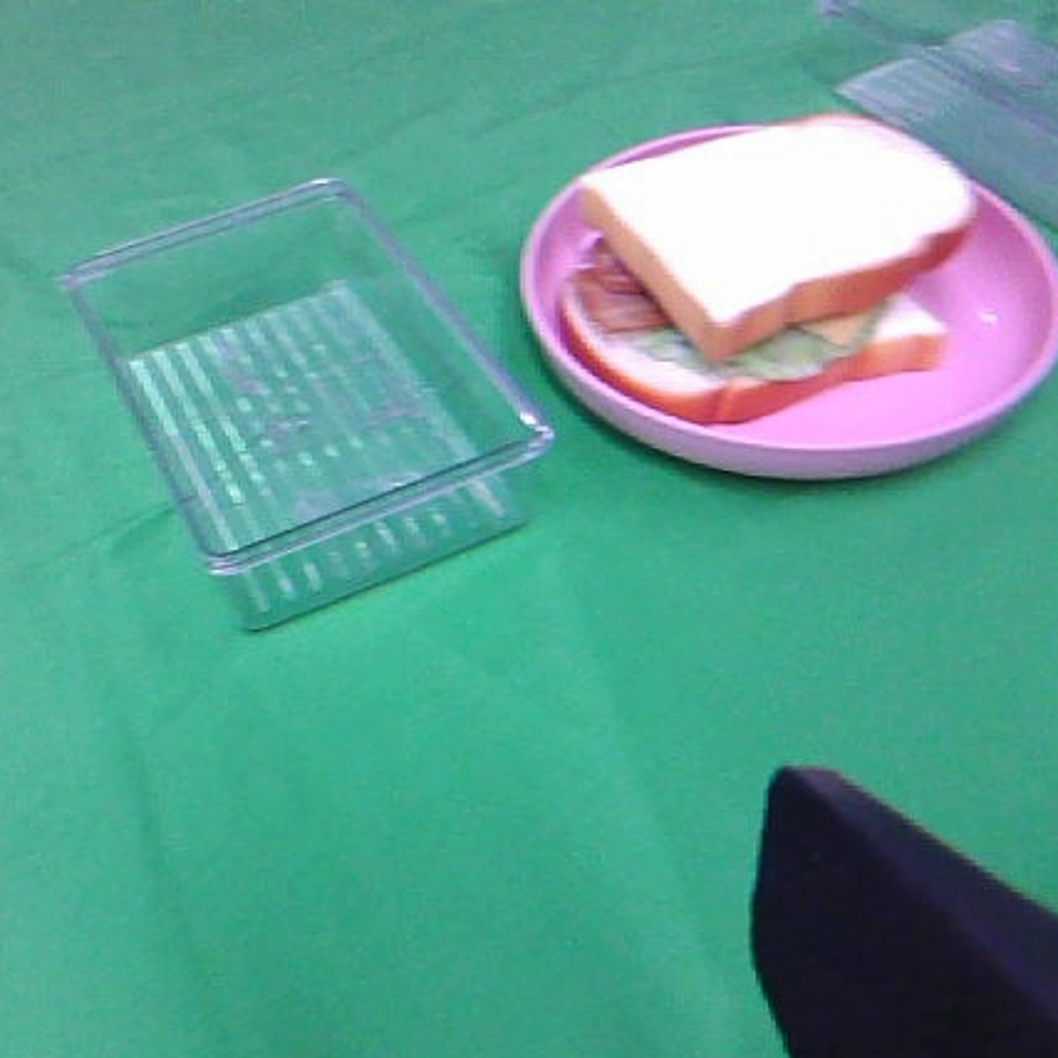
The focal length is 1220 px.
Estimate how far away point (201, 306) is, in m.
0.558
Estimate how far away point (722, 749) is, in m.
0.397
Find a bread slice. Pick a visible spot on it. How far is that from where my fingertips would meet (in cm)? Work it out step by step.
Where the fingertips would meet: pixel (361, 862), depth ≈ 12.1 cm
Bread slice: pixel (759, 229), depth ≈ 48.0 cm
Ahead = object depth - fingertip depth = 48.0 - 12.1 = 35.9 cm
Right of the fingertips ≈ 15.5 cm
Down from the fingertips ≈ -15.3 cm
Distance = √(ahead² + right² + down²) = √(35.9² + 15.5² + (-15.3)²) = 42.0 cm
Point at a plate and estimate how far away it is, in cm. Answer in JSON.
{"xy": [1002, 298], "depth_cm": 50.8}
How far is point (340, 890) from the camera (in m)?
0.376
